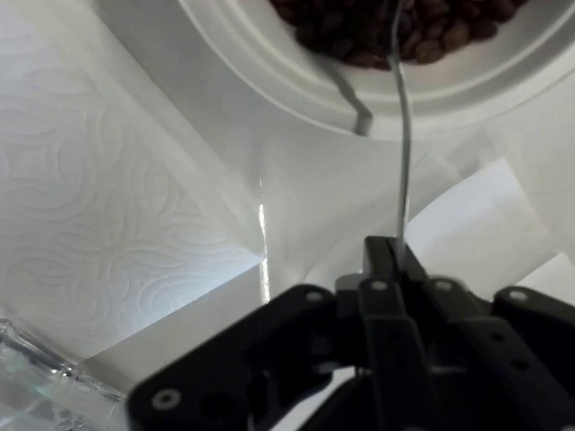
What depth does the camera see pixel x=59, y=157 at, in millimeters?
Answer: 187 mm
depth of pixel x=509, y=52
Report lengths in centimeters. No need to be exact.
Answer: 15 cm
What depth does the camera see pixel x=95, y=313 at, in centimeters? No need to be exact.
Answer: 24 cm
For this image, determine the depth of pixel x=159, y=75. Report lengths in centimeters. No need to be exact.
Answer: 19 cm
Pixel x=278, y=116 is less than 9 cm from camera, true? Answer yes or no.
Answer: no
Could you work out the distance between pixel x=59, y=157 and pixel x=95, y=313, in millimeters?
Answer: 89 mm
